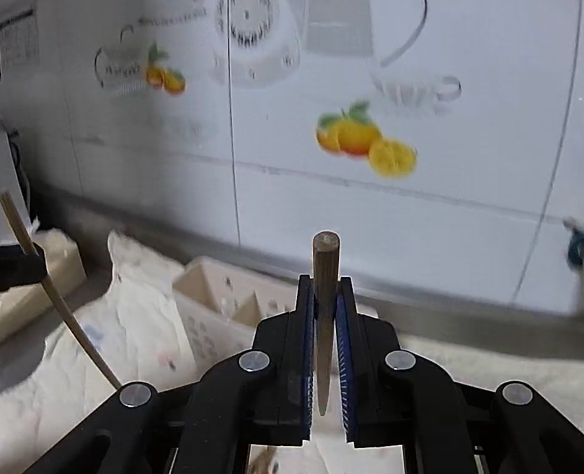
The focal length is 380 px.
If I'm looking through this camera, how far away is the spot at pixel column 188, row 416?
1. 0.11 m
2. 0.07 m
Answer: 2
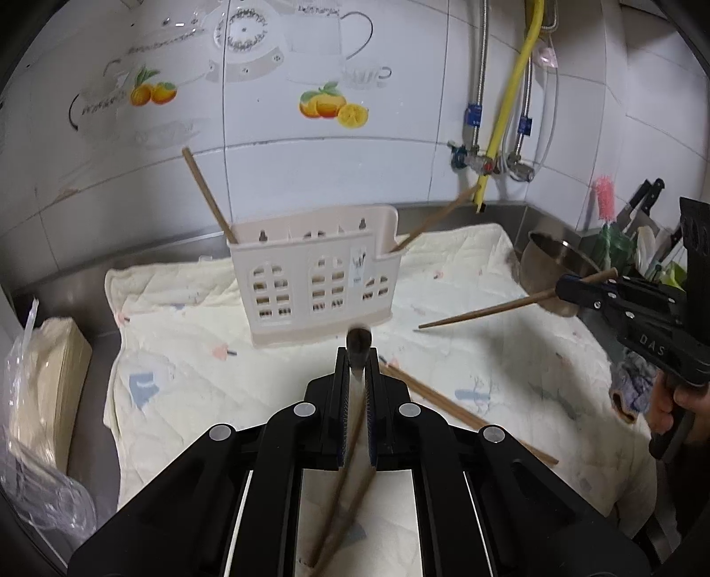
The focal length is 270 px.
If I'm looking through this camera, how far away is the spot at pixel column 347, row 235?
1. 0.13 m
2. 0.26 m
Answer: 2
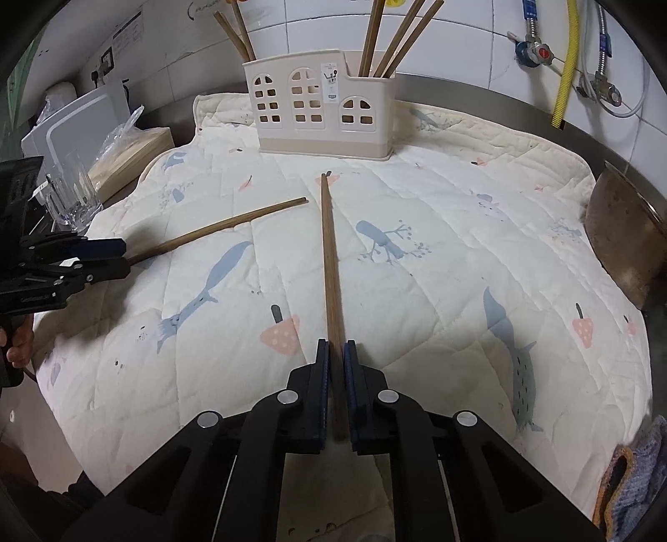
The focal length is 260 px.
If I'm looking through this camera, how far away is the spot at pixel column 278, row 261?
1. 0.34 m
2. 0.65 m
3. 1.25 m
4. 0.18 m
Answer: 4
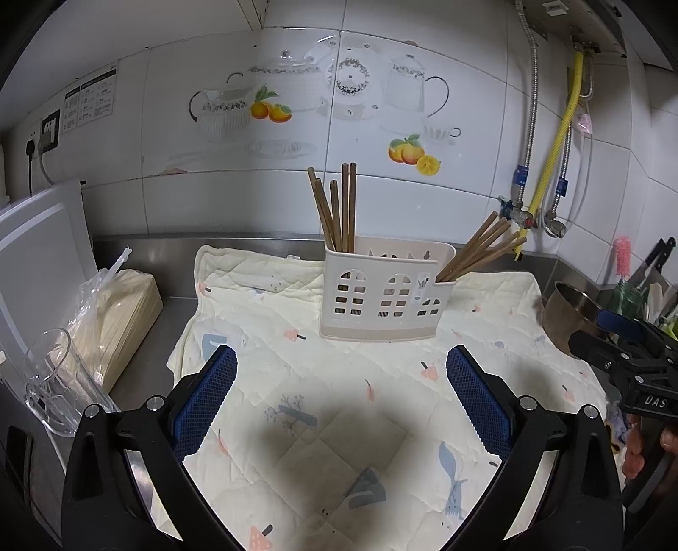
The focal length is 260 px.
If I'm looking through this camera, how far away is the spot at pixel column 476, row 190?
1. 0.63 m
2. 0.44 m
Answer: 2
